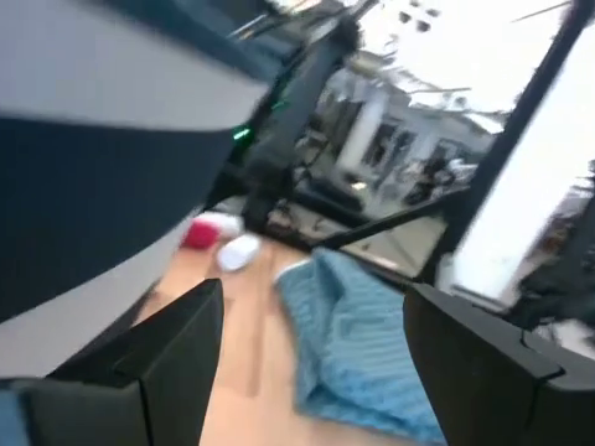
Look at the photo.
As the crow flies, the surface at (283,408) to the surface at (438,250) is 63.0 centimeters.
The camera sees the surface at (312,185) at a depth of 132.3 centimeters.
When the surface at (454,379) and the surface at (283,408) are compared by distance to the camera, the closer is the surface at (454,379).
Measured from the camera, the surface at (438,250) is 91.3 centimeters away.
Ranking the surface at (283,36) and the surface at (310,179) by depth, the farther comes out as the surface at (310,179).
